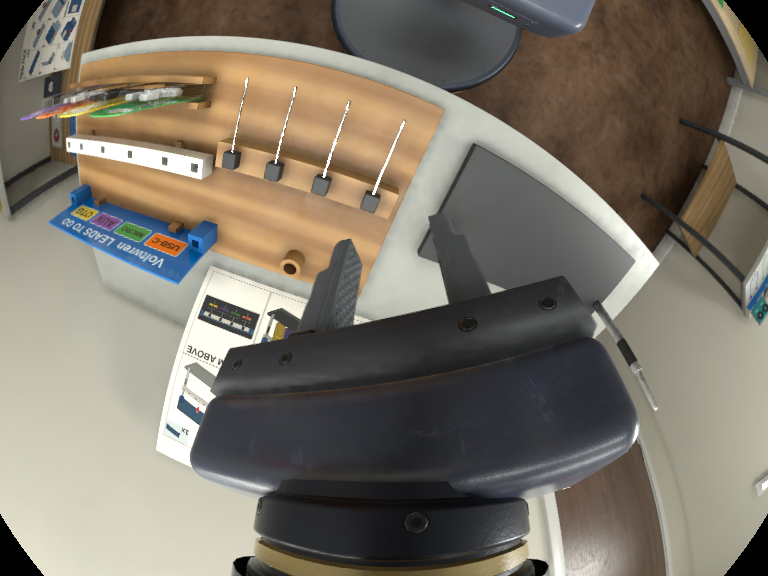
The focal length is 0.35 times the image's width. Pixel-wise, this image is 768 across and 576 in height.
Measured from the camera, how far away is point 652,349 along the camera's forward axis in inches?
41.22

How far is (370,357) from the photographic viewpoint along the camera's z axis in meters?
0.06

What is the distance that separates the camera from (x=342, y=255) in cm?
13.8

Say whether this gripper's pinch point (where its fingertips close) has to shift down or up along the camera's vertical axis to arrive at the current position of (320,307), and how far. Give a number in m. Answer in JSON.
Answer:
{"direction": "down", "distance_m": 0.035}

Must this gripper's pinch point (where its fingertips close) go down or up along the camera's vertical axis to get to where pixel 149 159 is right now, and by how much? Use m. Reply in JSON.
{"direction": "up", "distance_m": 0.131}

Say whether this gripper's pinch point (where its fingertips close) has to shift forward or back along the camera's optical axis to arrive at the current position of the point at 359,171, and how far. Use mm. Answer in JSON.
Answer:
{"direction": "forward", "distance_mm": 115}

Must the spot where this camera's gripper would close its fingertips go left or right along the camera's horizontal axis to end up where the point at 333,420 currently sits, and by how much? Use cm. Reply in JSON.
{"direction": "left", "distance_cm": 1.6}

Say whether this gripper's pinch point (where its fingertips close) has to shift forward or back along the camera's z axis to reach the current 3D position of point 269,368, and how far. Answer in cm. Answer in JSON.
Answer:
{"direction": "back", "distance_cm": 8.3}

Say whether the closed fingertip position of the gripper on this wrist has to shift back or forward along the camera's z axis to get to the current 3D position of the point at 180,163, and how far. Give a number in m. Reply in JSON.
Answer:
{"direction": "forward", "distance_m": 0.069}

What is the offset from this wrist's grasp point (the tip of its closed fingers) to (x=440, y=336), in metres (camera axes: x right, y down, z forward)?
(0.008, 0.038, -0.093)

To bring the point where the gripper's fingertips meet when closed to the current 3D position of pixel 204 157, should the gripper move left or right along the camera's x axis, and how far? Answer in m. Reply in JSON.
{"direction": "left", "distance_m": 0.207}

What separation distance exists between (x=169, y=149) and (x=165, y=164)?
1.9cm

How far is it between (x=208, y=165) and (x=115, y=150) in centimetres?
17.1

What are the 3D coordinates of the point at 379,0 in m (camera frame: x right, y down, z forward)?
(-0.013, -0.817, 0.447)

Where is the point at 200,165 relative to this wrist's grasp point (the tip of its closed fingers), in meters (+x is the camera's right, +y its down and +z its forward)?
(-0.209, -0.109, 0.074)

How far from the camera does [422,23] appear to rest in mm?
494

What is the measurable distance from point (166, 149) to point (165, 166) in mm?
22

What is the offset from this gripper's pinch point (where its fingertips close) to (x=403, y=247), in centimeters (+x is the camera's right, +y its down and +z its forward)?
(1.9, -2.4, 18.2)

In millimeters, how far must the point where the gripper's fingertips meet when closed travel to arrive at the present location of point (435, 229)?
32

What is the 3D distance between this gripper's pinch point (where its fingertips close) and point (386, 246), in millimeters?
184
